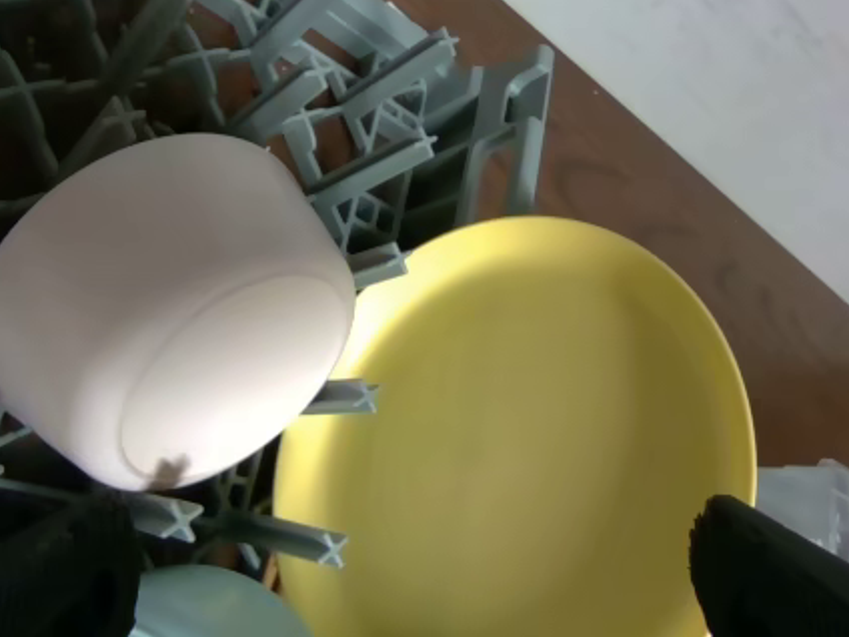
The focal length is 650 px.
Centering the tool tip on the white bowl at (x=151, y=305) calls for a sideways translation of 6.6 cm left.
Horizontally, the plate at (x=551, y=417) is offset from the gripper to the right.
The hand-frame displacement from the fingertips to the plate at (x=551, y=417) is 5.2 cm right, 7.7 cm down and 13.0 cm forward.
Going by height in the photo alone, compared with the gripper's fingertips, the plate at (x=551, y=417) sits higher.
